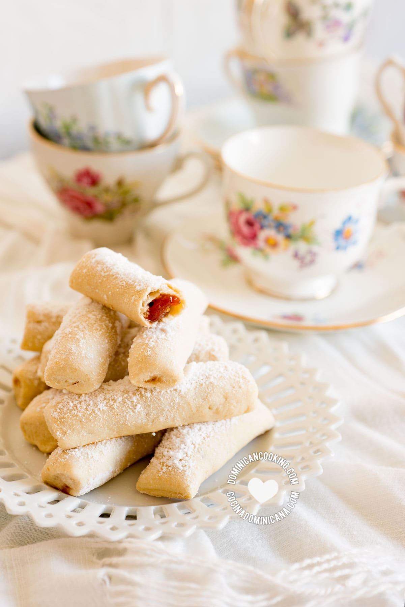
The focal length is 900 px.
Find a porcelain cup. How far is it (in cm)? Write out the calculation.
Location: (110, 184)
Edge pixels: (49, 185), (206, 182)
Apparent size = √((206 − 49)² + (185 − 182)²) = 157 px
True size ≈ 9.0 cm
Distance from the camera = focal length × true size ÷ apparent size = 900 × 9.0 ÷ 157 = 51.6 cm
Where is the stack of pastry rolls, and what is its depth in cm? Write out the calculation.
Location: (133, 383)
Edge pixels: (29, 306), (229, 458)
Apparent size = √((229 − 29)² + (458 − 306)²) = 251 px
True size ≈ 10.2 cm
Distance from the camera = focal length × true size ÷ apparent size = 900 × 10.2 ÷ 251 = 36.6 cm
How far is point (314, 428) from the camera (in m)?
0.377
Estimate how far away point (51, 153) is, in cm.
50.3
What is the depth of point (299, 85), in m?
0.563
